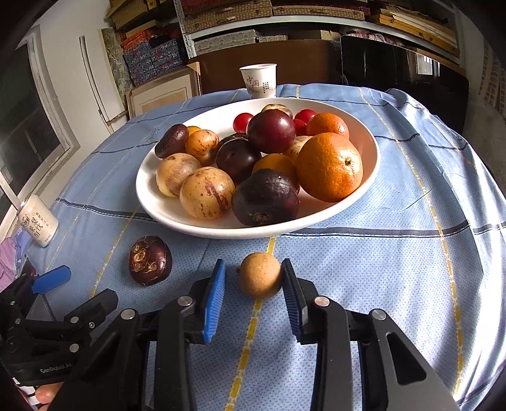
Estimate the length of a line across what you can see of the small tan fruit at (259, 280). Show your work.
Real size ~ 2.9 cm
Edges: (259, 251), (259, 300)
Apparent size = 300 - 251 = 49 px
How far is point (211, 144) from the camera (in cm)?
18.8
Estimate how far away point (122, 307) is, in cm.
12.1
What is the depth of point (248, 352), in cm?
9.6
